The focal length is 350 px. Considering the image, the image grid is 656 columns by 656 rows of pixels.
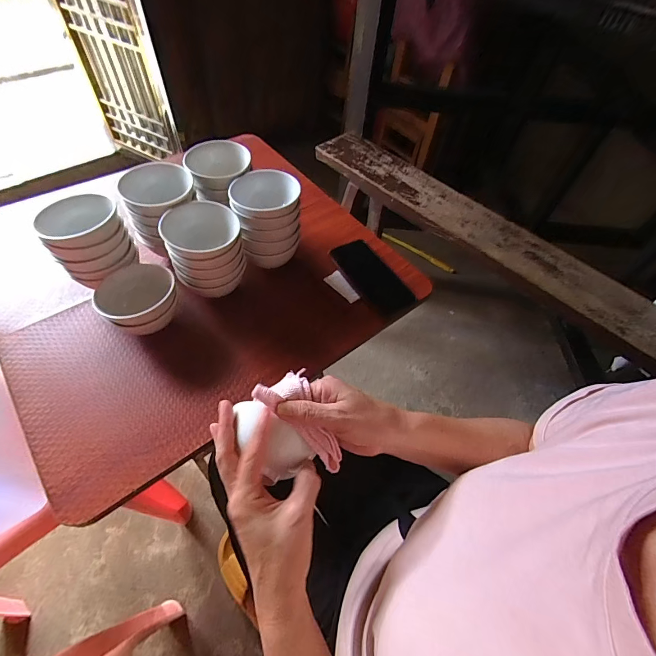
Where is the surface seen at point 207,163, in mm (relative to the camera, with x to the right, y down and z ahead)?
(-185, -253, 538)

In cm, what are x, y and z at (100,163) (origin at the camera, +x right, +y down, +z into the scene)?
(-97.6, -70.5, 150.2)

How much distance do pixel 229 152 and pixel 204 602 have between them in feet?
2.942

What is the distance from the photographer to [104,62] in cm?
117.9

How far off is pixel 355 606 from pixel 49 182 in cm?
179.3

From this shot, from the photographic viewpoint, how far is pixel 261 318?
20.60 inches

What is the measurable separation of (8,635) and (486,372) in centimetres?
131.3

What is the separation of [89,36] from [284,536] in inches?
62.48

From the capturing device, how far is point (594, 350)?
85.5 cm

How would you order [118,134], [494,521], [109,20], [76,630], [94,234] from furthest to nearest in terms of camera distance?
[118,134]
[109,20]
[76,630]
[94,234]
[494,521]

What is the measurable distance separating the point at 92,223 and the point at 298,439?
0.388 metres

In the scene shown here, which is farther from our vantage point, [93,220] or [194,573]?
[194,573]

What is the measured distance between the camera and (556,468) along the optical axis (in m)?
0.250

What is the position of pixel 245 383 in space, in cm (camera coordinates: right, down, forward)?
(-10.9, 7.4, 46.6)

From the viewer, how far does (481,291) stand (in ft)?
4.237

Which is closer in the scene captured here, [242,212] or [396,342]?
[242,212]

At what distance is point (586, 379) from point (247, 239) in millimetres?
912

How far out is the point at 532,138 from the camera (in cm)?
114.8

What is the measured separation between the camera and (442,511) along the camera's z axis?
32.6 centimetres

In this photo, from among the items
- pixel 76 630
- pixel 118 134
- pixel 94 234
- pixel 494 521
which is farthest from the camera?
pixel 118 134

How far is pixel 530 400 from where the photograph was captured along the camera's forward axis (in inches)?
42.29

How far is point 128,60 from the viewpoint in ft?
3.664
